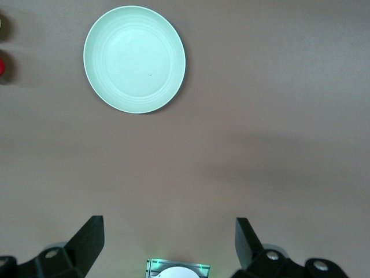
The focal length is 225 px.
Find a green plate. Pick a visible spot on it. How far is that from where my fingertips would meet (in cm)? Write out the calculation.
Where the fingertips would meet: pixel (171, 221), depth ≈ 16.4 cm
Green plate: pixel (133, 59), depth ≈ 50.6 cm
Ahead = object depth - fingertip depth = 50.6 - 16.4 = 34.2 cm
Right of the fingertips ≈ -10.9 cm
Down from the fingertips ≈ -24.2 cm
Distance = sqrt(ahead^2 + right^2 + down^2) = sqrt(34.2^2 + (-10.9)^2 + (-24.2)^2) = 43.3 cm
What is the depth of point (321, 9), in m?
0.484
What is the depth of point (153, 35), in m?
0.492
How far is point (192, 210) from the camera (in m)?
0.616
